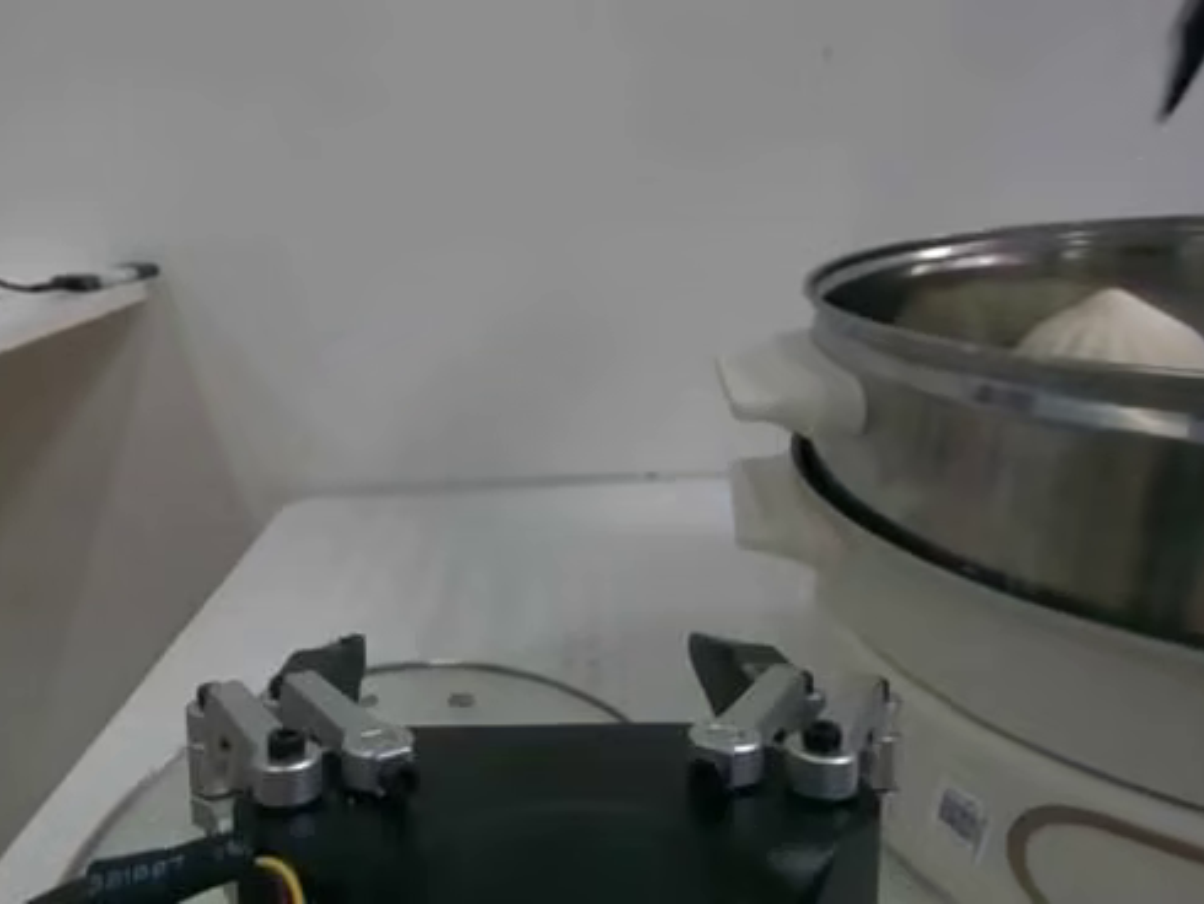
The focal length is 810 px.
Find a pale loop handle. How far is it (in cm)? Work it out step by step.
Location: (792, 391)
Edge pixels: (726, 395), (855, 379)
Span in pixels = √((855 − 726)² + (395 − 379)²) = 130 px
True span ≈ 4.4 cm
Depth = focal length × true span / span in pixels = 810 × 4.4 / 130 = 27.4 cm
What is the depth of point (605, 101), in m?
0.597
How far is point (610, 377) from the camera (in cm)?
67.7
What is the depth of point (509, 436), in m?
0.706
